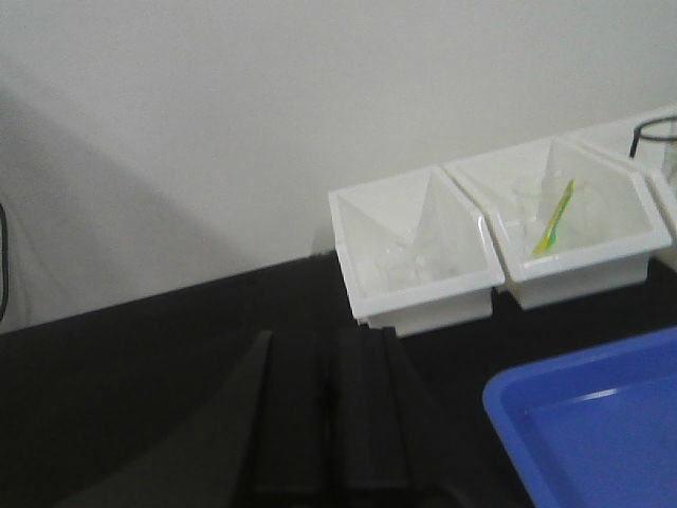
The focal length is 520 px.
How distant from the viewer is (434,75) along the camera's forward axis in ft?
2.352

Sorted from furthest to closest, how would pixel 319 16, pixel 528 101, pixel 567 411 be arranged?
pixel 528 101, pixel 319 16, pixel 567 411

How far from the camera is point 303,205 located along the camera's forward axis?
78.7 cm

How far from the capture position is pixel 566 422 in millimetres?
414

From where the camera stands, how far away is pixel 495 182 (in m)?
0.709

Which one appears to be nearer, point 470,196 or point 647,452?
point 647,452

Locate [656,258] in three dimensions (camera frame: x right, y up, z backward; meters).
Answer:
(0.357, -0.028, -0.572)

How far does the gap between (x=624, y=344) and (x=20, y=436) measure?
61.8 cm

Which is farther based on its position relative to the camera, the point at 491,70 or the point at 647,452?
the point at 491,70

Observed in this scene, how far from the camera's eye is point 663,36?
70.9 centimetres

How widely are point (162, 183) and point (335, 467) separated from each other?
739 millimetres

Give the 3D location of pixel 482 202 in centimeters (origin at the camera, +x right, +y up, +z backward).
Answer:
(16.6, 3.3, -56.0)

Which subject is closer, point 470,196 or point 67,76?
point 470,196

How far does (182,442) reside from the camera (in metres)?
0.075

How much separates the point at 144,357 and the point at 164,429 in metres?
0.157

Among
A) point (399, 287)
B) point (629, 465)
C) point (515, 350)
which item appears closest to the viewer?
point (629, 465)

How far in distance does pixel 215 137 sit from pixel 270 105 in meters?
0.091

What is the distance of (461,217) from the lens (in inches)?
22.59

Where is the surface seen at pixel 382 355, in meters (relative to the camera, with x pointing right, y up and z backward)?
(0.010, -0.023, -0.100)

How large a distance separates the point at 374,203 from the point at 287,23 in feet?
0.868

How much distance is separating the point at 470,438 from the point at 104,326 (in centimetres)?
56.0

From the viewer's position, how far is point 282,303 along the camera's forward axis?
2.303 feet

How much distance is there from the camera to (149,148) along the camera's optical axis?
2.435 ft
